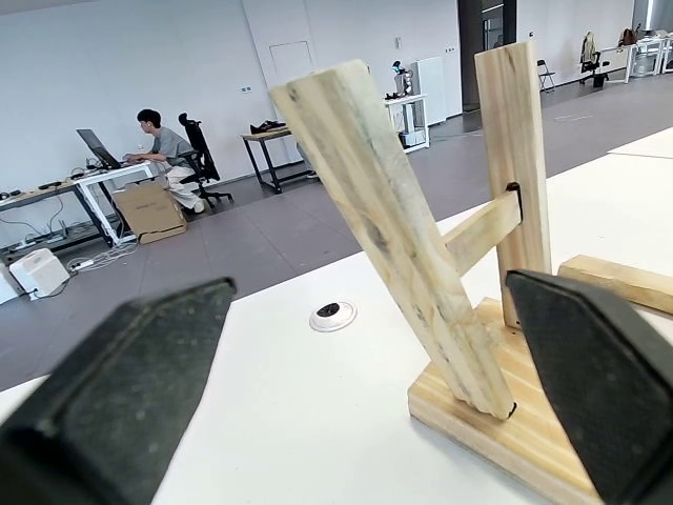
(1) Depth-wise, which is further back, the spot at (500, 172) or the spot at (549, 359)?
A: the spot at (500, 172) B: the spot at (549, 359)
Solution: A
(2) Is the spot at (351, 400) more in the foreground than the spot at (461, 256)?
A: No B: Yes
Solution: A
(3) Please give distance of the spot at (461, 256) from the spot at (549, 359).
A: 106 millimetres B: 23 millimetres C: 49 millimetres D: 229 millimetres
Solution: A
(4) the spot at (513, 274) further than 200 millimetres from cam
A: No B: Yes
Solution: A
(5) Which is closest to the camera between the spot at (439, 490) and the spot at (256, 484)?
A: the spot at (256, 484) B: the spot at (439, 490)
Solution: B
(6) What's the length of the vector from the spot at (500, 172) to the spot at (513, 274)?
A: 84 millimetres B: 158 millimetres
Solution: B
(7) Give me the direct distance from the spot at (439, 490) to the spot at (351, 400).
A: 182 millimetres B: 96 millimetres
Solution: B
